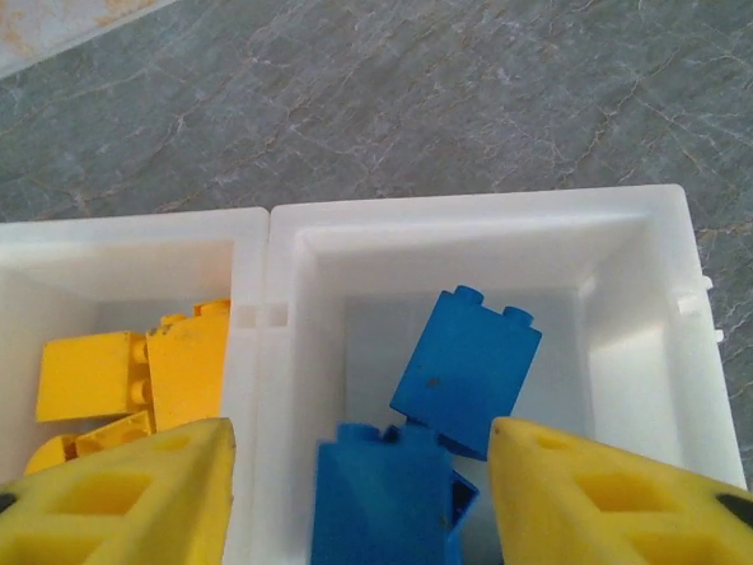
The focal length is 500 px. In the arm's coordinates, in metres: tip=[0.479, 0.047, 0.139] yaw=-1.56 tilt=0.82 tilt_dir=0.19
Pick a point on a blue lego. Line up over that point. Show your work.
Blue lego: at (467, 368)
Going straight down, the gripper lands at: (386, 441)
Offset right in the image ≈ 0.020 m
Offset up in the image ≈ 0.019 m
Image right, in the arm's axes = (cos(yaw), sin(yaw)) = (cos(-1.56), sin(-1.56)) = (0.011, -1.000)
Image up, in the arm's axes = (-sin(yaw), cos(yaw)) = (1.000, 0.011)
Move = offset right × image right + offset up × image up = 0.020 × (0.011, -1.000) + 0.019 × (1.000, 0.011) = (0.019, -0.020) m
Target = tip + move = (0.479, 0.047) + (0.019, -0.020) = (0.498, 0.027) m
Distance to move = √(0.019² + (-0.020)²) = 0.028 m
Lined up before moving (within 0.02 m)? 0.028 ≥ 0.02, so no
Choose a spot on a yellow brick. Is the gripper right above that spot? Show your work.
Yellow brick: at (92, 374)
Going straight down, the gripper lands at: (386, 441)
Offset right in the image ≈ -0.123 m
Offset up in the image ≈ 0.023 m
Image right, in the arm's axes = (cos(yaw), sin(yaw)) = (cos(-1.56), sin(-1.56)) = (0.011, -1.000)
Image up, in the arm's axes = (-sin(yaw), cos(yaw)) = (1.000, 0.011)
Move = offset right × image right + offset up × image up = -0.123 × (0.011, -1.000) + 0.023 × (1.000, 0.011) = (0.022, 0.123) m
Target = tip + move = (0.479, 0.047) + (0.022, 0.123) = (0.501, 0.170) m
Distance to move = √(0.022² + 0.123²) = 0.125 m
Lined up (within 0.02 m)? 0.125 ≥ 0.02, so no
